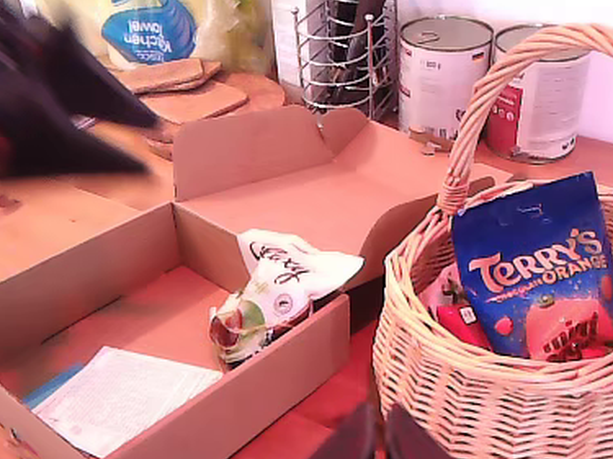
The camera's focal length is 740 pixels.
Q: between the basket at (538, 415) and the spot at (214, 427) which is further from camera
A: the spot at (214, 427)
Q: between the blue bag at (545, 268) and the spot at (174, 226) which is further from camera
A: the spot at (174, 226)
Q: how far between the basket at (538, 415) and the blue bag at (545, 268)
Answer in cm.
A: 9.3 cm
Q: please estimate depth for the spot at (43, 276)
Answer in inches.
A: 22.5 in
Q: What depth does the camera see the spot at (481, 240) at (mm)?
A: 443 mm
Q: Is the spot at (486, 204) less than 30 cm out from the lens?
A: no
